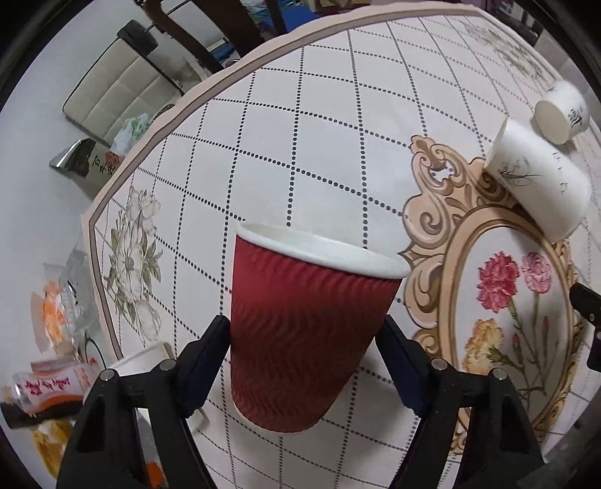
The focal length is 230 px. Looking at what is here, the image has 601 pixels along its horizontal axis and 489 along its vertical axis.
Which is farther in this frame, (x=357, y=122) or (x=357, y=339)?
(x=357, y=122)

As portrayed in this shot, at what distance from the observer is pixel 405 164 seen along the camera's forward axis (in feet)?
0.554

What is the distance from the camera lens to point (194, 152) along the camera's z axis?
0.227 m

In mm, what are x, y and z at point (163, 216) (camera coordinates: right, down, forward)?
(-159, -44, 229)

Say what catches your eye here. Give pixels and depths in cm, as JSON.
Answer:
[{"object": "red cup", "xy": [307, 331], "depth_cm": 8.9}]

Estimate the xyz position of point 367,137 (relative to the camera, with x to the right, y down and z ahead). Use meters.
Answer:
(0.058, -0.103, 0.179)

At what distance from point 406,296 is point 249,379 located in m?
0.124

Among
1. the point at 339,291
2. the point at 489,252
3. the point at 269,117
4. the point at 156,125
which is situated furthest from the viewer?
the point at 156,125

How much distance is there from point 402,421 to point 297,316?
160 millimetres

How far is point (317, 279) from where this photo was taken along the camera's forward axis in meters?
0.084

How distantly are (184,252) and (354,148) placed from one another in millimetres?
191

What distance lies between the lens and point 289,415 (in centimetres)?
10.4

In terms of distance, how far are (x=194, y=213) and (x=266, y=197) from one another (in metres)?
0.082

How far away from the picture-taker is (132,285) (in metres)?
0.236

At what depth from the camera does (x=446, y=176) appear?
159 millimetres

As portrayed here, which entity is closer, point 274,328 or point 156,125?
point 274,328

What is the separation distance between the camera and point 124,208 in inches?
10.11

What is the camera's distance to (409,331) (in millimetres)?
157
